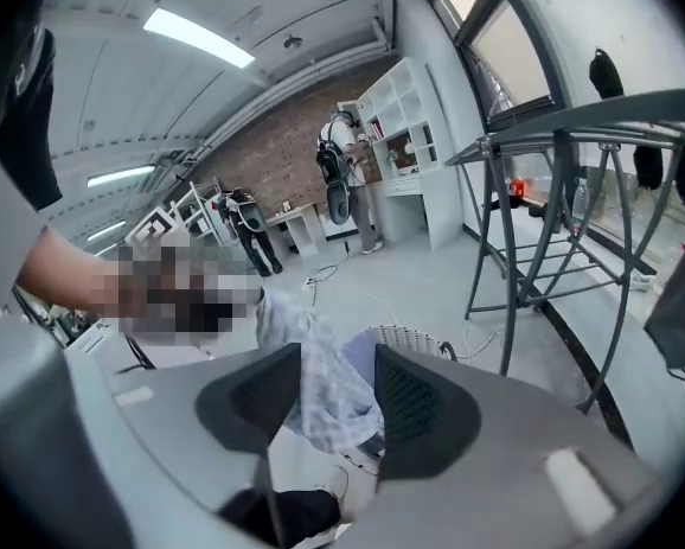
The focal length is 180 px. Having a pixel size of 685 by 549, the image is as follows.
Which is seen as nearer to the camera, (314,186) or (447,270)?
(447,270)

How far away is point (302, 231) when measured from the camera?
275.0 centimetres

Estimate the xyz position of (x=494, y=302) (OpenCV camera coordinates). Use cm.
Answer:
(94.2, 19.3, 92.7)

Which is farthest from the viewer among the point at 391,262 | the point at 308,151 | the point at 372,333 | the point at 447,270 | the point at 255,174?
the point at 255,174

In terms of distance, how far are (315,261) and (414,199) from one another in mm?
1570

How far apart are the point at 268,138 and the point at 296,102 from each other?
0.765 meters

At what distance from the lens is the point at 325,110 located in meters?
2.055

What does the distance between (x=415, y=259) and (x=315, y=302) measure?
1043 millimetres

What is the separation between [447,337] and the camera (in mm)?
891

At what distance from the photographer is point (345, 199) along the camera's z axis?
177.3cm

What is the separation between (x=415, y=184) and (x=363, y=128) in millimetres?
1353

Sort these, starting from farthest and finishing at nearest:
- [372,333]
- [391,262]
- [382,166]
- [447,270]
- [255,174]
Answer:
[255,174] → [382,166] → [391,262] → [447,270] → [372,333]

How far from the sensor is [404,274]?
5.047 feet

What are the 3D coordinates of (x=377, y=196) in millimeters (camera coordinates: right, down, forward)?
(425, -935, 2013)

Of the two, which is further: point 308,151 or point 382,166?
point 308,151

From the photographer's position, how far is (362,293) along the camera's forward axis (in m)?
1.517

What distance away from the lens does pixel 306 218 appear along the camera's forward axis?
101.82 inches

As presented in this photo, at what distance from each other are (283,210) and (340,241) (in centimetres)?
124.8

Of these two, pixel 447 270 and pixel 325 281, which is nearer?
pixel 447 270

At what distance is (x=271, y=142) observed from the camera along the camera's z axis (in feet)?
8.038

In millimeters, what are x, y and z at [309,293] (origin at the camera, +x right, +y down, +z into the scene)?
(-329, 194, 1798)

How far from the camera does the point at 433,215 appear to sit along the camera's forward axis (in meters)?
1.540

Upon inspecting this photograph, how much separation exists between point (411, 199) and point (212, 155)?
3.888 m
